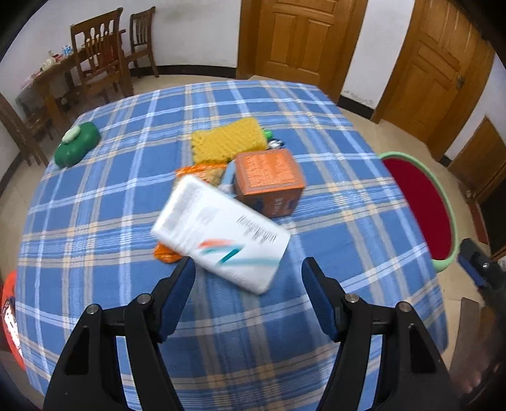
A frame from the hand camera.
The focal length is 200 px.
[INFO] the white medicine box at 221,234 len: 9.1 cm
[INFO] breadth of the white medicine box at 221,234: 5.5 cm
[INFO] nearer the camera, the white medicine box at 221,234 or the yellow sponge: the white medicine box
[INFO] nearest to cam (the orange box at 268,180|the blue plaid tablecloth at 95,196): the orange box
